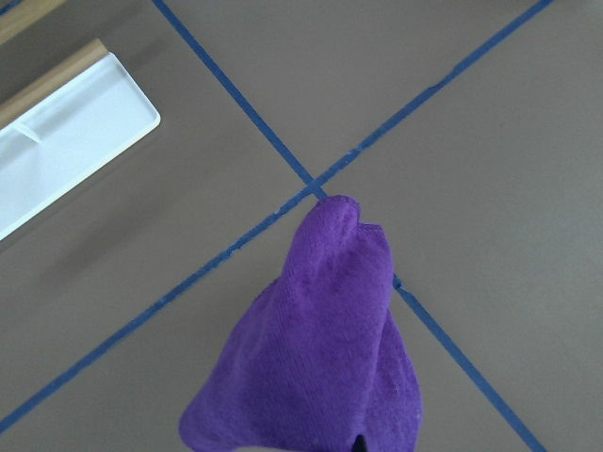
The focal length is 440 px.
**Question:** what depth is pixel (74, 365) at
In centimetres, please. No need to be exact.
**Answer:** 42 centimetres

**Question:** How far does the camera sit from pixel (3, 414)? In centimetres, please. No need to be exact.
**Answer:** 41 centimetres

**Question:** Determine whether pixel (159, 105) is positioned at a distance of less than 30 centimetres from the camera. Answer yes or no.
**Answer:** no

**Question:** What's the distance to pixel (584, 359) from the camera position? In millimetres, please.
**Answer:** 387 millimetres

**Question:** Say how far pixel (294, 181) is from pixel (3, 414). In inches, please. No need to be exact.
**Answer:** 14 inches

